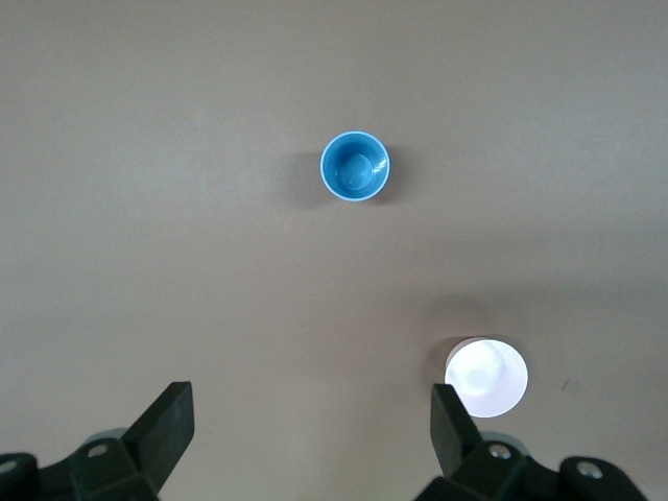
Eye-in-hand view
Q1. gripper has to go left to reach the blue cup?
A1. No.

Q2. In this camera frame, is the blue cup above or below where the gripper is pointing, i.e. should it move up or down? Tell me briefly.
A2. Go up.

Q3. What distance separates the blue cup from the camera (cm)? Roughly is fine. Tell me briefly.
A3. 56 centimetres.

